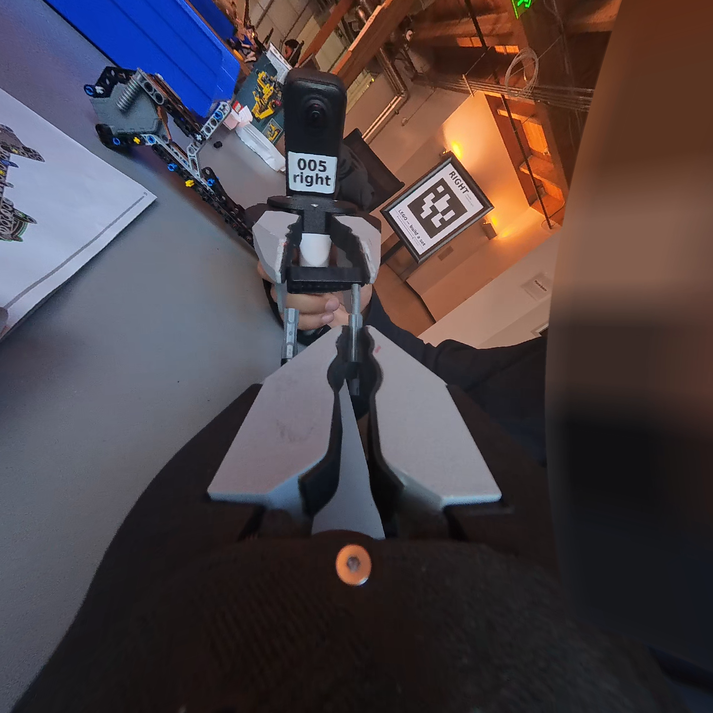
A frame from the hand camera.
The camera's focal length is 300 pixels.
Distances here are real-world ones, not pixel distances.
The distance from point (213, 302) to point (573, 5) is 487.9 centimeters.
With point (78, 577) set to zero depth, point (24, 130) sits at 9.5 centimeters.
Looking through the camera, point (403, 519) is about 7.2 centimeters away.
